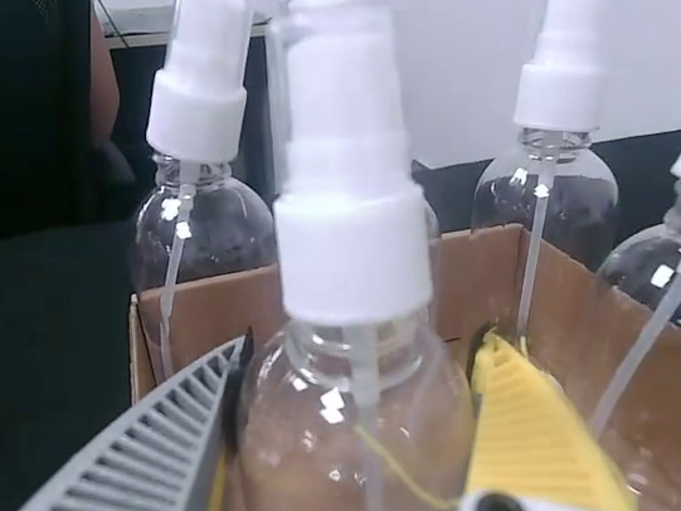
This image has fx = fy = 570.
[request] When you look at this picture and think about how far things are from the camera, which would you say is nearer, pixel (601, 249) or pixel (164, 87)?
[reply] Pixel (164, 87).
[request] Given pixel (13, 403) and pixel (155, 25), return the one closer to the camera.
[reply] Pixel (13, 403).
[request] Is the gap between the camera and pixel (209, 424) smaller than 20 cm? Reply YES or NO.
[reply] YES.
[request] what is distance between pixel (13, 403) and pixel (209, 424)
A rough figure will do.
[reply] 17 cm.
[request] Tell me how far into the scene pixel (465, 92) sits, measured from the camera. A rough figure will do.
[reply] 114 cm.
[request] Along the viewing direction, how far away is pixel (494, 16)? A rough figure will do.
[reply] 102 cm.
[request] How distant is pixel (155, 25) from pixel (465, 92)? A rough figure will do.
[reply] 94 cm.
